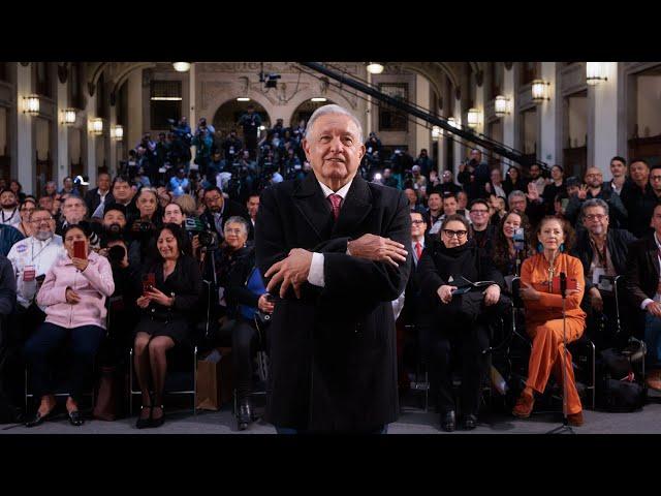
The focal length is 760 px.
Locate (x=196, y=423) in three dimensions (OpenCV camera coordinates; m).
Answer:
(-0.93, 1.22, 5.33)

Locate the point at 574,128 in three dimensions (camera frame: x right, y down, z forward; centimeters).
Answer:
(486, -237, 1520)

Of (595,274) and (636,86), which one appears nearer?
(595,274)

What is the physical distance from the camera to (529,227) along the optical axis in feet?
21.8

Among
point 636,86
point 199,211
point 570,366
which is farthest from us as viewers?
point 636,86

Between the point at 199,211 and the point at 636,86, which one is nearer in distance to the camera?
the point at 199,211

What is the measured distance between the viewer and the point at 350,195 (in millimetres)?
2121

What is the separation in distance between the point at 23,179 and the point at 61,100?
3.76 meters

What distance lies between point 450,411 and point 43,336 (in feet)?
9.47

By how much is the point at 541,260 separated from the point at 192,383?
278cm

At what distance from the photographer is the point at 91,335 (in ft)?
17.9

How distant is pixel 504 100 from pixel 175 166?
344 inches

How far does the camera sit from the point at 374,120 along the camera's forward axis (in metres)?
30.7

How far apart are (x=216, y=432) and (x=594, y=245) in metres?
3.41

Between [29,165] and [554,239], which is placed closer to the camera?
[554,239]

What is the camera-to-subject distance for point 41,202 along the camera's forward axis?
10125 mm

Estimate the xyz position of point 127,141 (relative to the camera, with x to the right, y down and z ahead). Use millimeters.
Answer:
(-7774, -4095, 29281)

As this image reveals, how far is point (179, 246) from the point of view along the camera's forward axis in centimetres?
577

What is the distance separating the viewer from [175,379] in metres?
5.83

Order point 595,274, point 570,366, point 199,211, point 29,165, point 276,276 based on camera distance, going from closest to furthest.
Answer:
point 276,276
point 570,366
point 595,274
point 199,211
point 29,165

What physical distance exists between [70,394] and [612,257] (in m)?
4.32

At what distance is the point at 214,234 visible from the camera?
6406 millimetres

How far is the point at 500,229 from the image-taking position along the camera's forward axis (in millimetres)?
6438
